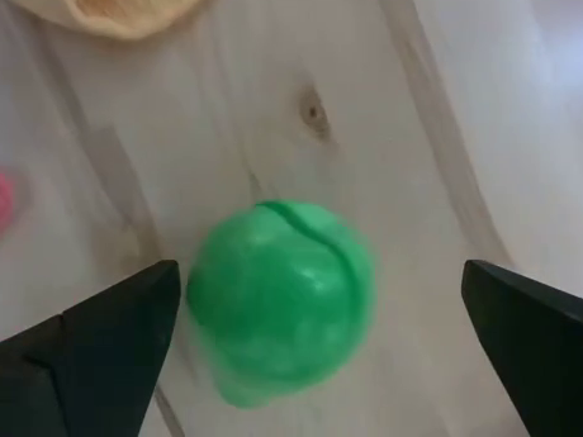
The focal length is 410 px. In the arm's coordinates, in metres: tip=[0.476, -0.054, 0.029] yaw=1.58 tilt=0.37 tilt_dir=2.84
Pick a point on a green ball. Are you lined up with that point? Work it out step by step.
Green ball: at (280, 293)
Going straight down, the gripper lands at: (334, 277)
Gap right in the picture ~ -0.015 m
Gap up in the picture ~ -0.002 m
Picture right, in the arm's axes = (cos(yaw), sin(yaw)) = (cos(1.58), sin(1.58)) = (-0.009, 1.000)
Picture up, in the arm's axes = (-sin(yaw), cos(yaw)) = (-1.000, -0.009)
Move = gap right * picture right + gap up * picture up = -0.015 * (-0.009, 1.000) + (-0.002) * (-1.000, -0.009) = (0.002, -0.015) m
Target = tip + move = (0.476, -0.054) + (0.002, -0.015) = (0.478, -0.069) m
Distance to move = sqrt(0.002**2 + (-0.015)**2) = 0.015 m
Lined up (within 0.02 m)? 0.015 < 0.02, so yes
